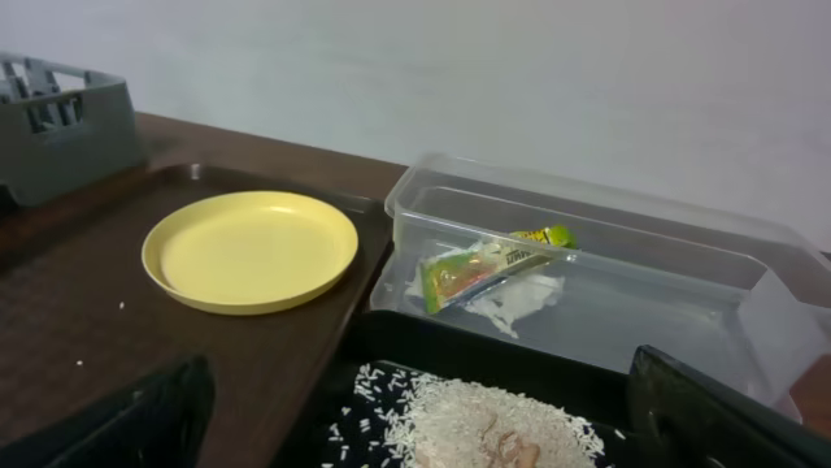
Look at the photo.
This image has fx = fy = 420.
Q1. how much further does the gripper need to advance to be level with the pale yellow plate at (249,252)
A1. 27.9cm

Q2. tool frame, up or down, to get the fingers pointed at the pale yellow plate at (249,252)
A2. Down

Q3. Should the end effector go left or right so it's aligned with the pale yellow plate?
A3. Left

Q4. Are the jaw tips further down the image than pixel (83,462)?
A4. No

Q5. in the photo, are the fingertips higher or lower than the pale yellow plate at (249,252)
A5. Lower

